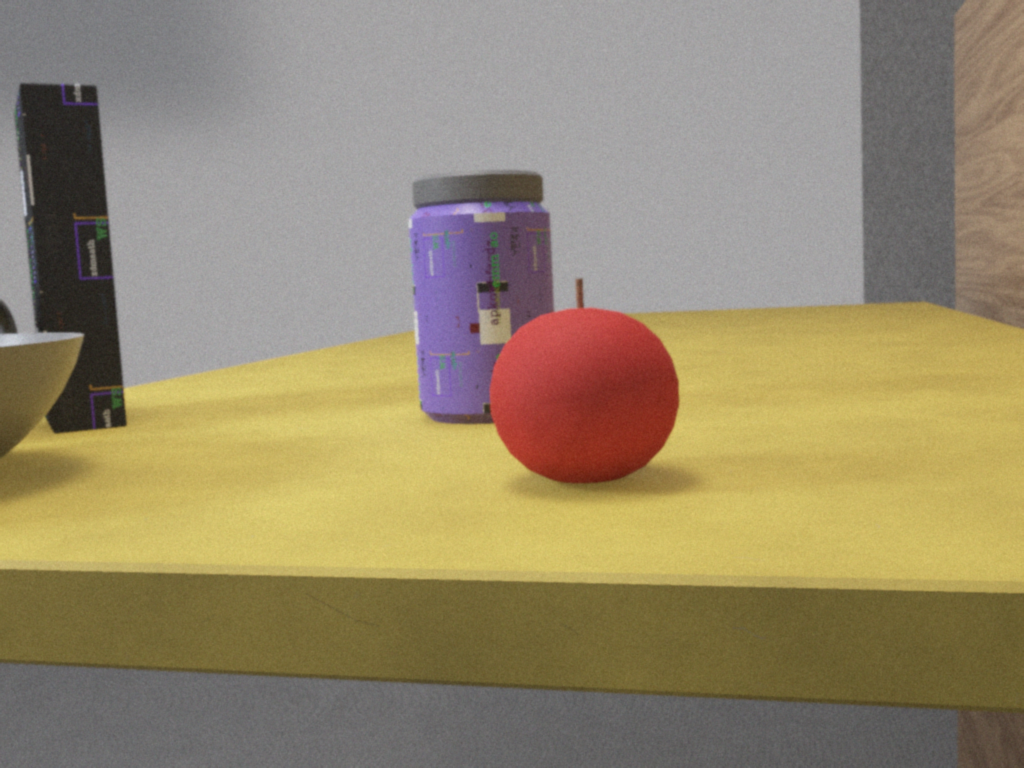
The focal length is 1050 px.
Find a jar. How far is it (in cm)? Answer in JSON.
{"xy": [474, 281], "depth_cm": 49.6}
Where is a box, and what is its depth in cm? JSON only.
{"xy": [71, 246], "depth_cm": 54.6}
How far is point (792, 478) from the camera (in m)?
0.348
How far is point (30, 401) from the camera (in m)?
0.398
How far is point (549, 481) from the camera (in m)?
0.363
